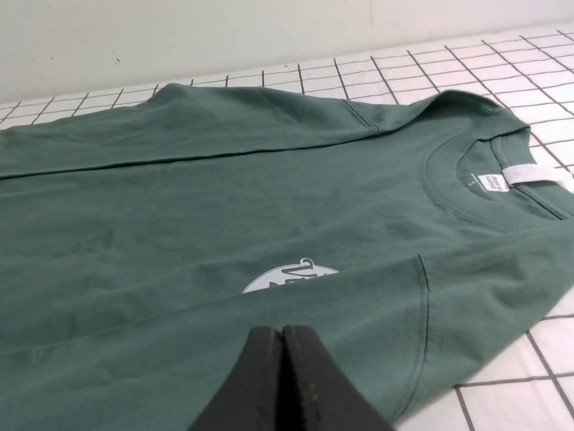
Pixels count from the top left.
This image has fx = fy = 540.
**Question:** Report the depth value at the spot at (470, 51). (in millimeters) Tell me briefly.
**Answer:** Close to 688 mm.

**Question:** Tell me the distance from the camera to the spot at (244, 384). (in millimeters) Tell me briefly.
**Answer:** About 88 mm.

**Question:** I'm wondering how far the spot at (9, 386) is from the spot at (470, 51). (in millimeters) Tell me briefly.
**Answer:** Best guess: 622 mm.

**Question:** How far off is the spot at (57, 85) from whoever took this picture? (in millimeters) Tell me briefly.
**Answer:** About 726 mm from the camera.

